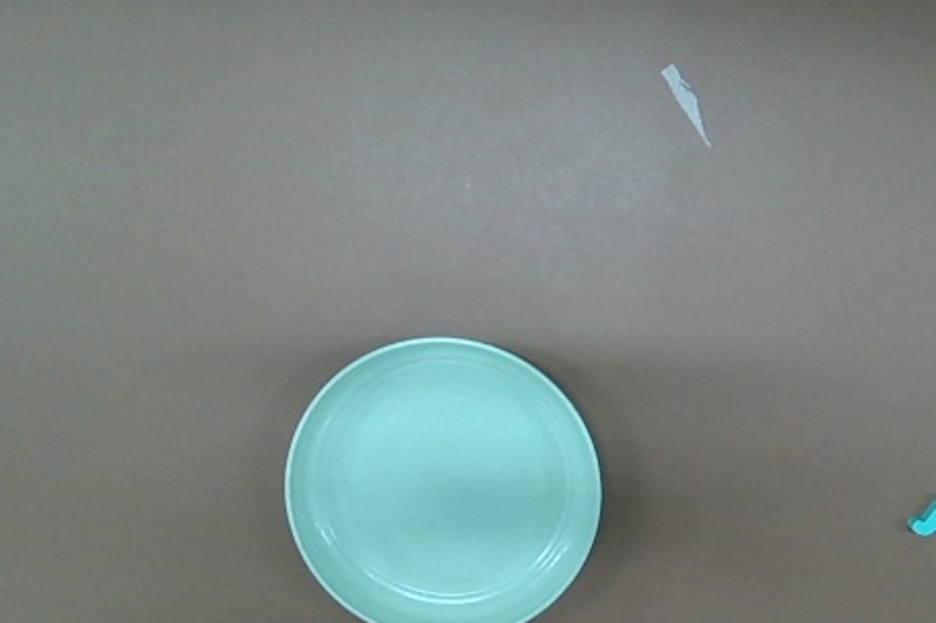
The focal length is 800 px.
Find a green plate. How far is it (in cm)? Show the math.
Position in the image: (442, 481)
Opposite edges: (302, 419), (584, 560)
Apparent size = √((584 - 302)² + (560 - 419)²) = 315 px
True size ≈ 19.8 cm
Depth = focal length · true size / apparent size = 800 · 19.8 / 315 = 50.3 cm
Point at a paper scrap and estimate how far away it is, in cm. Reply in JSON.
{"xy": [671, 71], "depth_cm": 48.3}
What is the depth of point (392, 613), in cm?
51.9
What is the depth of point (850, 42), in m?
0.479
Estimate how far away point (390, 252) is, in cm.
50.2
